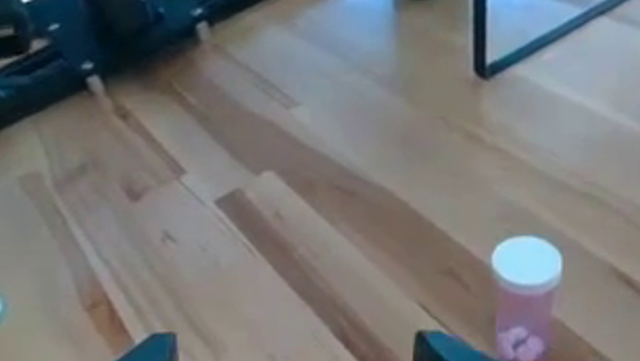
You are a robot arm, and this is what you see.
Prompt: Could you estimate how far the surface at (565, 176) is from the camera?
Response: Around 0.403 m.

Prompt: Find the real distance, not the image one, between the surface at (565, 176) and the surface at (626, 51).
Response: Around 0.136 m.

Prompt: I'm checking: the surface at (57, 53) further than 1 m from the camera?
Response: No.

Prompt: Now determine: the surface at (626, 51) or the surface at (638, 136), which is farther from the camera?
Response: The surface at (626, 51).

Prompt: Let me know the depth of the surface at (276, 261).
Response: Around 0.386 m.

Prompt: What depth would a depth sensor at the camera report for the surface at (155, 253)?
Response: Around 0.407 m.

